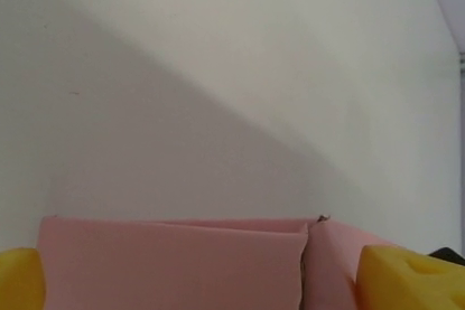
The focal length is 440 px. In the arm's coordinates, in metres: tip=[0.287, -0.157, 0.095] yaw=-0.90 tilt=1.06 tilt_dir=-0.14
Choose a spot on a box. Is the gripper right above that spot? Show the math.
Box: at (178, 296)
Going straight down, the gripper lands at: (10, 240)
Error right in the image ≈ 0.005 m
Error up in the image ≈ -0.008 m
Image right, in the arm's axes = (cos(yaw), sin(yaw)) = (cos(-0.90), sin(-0.90)) = (0.622, -0.783)
Image up, in the arm's axes = (-sin(yaw), cos(yaw)) = (0.783, 0.622)
Move = error right × image right + error up × image up = 0.005 × (0.622, -0.783) + (-0.008) × (0.783, 0.622) = (-0.003, -0.009) m
Goal = tip + move = (0.287, -0.157) + (-0.003, -0.009) = (0.284, -0.166) m
Distance to move = √((-0.003)² + (-0.009)²) = 0.009 m
Lined up (within 0.02 m)? 0.009 < 0.02, so yes
